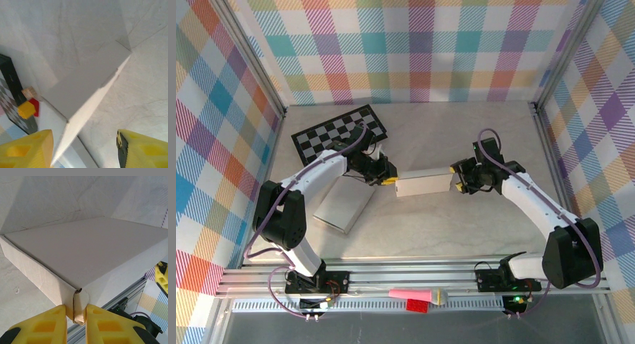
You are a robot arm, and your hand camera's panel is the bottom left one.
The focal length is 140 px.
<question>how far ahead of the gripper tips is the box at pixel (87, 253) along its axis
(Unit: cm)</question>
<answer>3.8 centimetres</answer>
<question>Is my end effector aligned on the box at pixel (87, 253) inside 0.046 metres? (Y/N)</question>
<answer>Y</answer>
